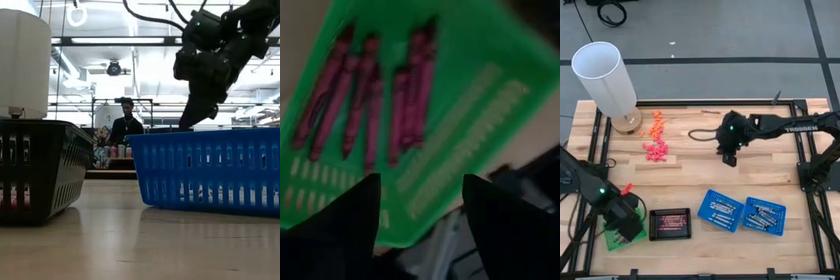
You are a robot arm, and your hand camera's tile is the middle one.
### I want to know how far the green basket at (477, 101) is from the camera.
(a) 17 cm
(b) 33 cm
(a)

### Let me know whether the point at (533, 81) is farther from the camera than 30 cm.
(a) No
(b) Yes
(a)

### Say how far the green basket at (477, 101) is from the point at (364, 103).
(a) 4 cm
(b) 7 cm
(b)

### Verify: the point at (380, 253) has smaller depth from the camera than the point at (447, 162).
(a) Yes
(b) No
(b)

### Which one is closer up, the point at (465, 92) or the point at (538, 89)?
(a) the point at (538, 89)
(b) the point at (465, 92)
(a)

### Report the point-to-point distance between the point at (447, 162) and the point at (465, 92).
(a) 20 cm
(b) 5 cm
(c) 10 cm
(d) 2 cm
(b)

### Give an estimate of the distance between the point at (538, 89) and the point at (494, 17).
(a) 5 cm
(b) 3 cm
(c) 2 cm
(a)

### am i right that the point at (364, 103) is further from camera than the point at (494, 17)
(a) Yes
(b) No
(a)

